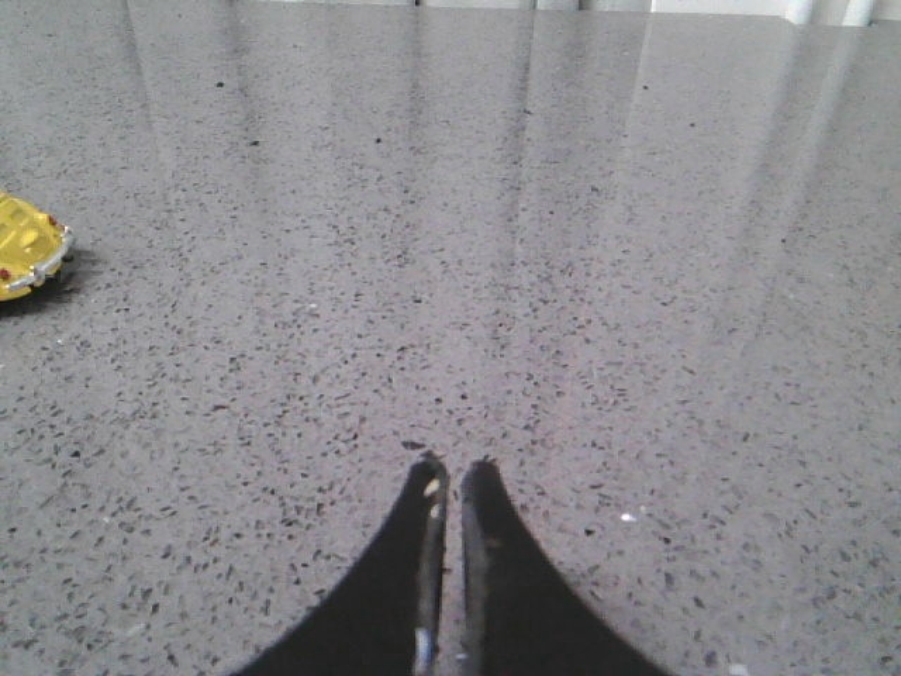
- the yellow beetle side relative to gripper (left/right): Left.
- remaining gripper advance to the yellow beetle: 12.4 cm.
